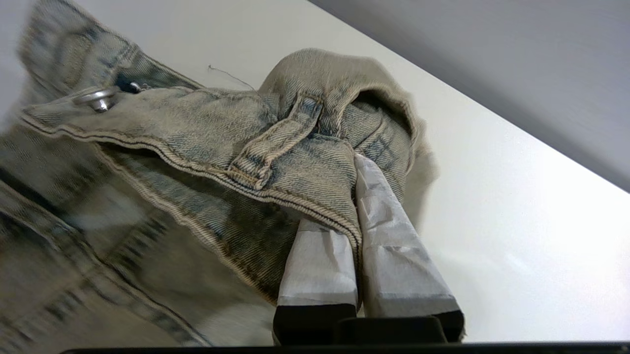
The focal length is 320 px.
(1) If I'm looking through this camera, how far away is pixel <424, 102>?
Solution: approx. 35.6 centimeters
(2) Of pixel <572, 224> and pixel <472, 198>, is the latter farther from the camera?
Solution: no
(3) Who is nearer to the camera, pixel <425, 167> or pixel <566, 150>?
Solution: pixel <425, 167>
